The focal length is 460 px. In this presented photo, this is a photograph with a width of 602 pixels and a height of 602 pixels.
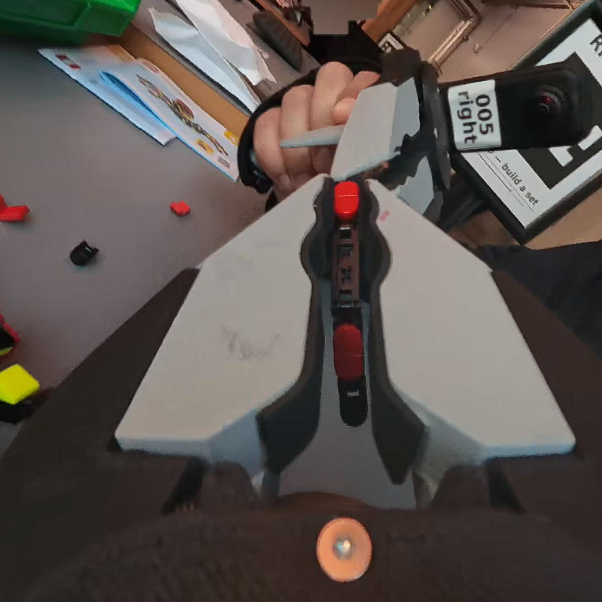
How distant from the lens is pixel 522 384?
0.072m

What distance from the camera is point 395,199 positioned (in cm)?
11.4

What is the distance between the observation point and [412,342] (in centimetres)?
7.9

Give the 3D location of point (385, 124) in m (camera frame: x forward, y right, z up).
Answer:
(0.167, 0.033, 0.069)

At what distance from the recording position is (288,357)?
0.080 m

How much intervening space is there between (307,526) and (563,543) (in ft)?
0.092

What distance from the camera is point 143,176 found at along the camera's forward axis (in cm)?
30.8

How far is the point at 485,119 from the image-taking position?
0.252 meters

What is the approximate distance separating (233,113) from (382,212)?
41.2cm

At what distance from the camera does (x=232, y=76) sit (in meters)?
0.461

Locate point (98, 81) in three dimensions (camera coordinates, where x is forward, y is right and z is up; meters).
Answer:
(0.352, -0.154, 0.172)

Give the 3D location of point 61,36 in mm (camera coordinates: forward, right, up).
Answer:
(341, -178, 202)

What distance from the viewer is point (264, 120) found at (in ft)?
0.853

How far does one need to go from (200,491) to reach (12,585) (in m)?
0.020

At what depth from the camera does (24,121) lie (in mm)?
263
